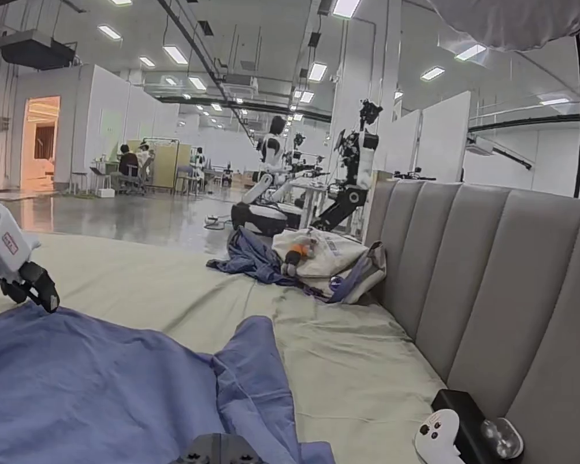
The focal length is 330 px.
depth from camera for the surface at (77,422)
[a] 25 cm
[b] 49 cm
a
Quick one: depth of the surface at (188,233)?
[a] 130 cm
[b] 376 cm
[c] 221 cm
b
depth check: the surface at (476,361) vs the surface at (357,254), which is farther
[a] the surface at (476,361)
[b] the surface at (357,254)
b
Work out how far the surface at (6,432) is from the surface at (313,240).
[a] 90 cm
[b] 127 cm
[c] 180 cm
a
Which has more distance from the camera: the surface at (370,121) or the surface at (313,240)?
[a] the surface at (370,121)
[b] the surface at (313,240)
a
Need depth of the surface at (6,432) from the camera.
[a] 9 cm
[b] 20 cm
b
